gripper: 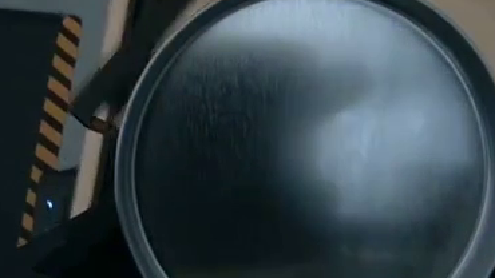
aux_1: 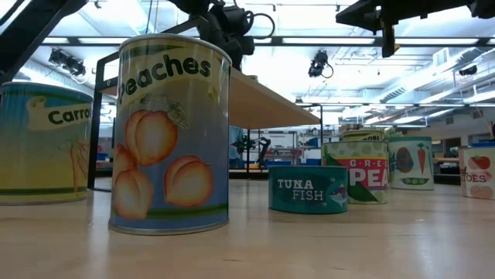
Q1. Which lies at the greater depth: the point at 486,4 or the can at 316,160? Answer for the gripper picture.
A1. The point at 486,4

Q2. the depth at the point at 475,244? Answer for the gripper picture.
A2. 73 millimeters

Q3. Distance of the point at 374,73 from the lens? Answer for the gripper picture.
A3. 74 millimeters

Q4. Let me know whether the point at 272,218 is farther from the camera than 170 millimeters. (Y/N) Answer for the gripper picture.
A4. N

